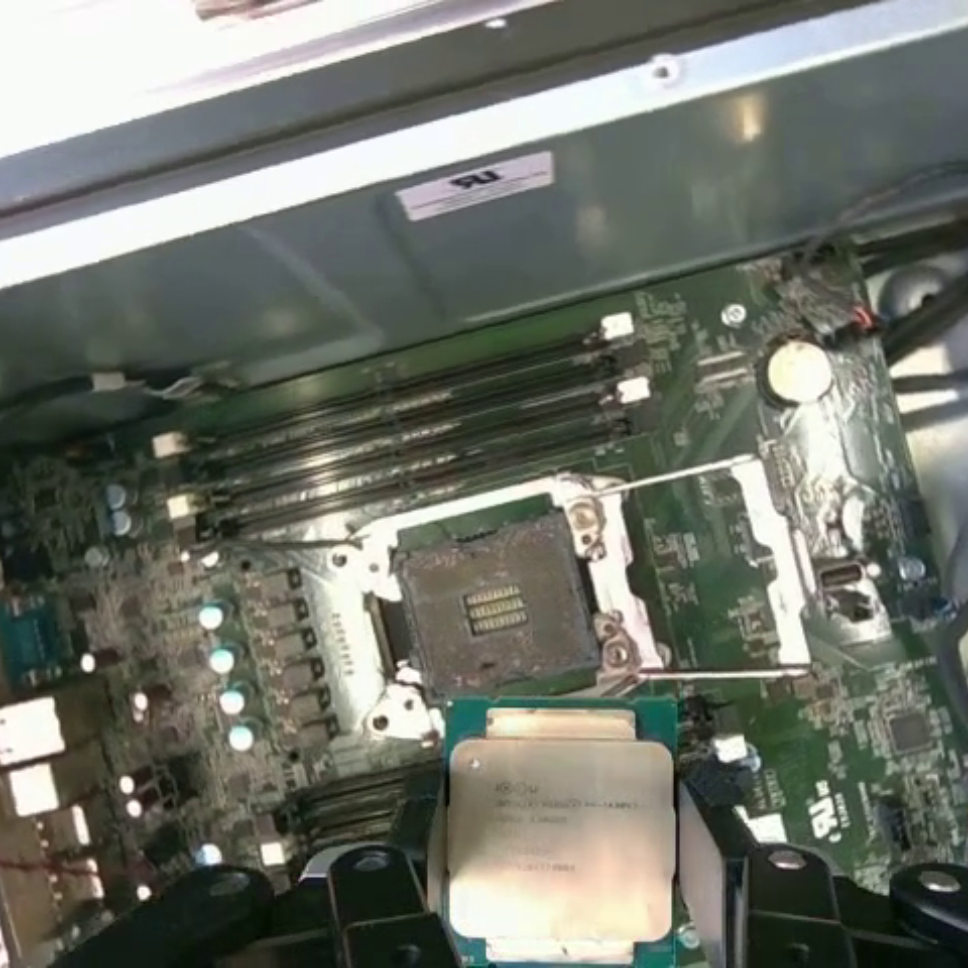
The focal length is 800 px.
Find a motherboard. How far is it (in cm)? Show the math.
Pixel: (646, 493)
Endpoints: (11, 704), (931, 557)
Size in pixels = sqrt((931 - 11)^2 + (704 - 557)^2) = 932 px
Physical size ≈ 29.9 cm
Distance from the camera = focal length * physical size / size in pixels = 800 * 29.9 / 932 = 25.7 cm
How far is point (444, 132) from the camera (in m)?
0.12
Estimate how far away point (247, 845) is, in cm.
27.1
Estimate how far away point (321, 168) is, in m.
0.12
